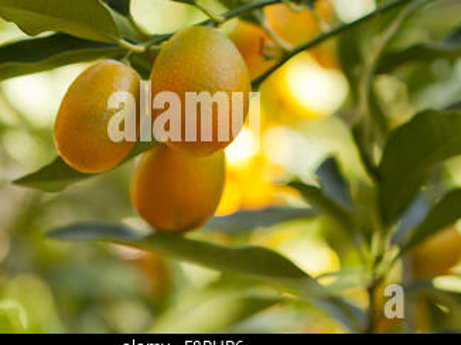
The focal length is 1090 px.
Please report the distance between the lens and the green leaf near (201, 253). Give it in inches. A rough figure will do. 14 in
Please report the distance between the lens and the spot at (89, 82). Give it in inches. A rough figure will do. 11 in
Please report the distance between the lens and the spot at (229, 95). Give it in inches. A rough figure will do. 11 in
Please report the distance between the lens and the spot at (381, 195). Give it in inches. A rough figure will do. 15 in
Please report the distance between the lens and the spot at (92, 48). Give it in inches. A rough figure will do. 13 in
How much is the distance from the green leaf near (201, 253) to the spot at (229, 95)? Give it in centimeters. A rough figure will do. 8 cm
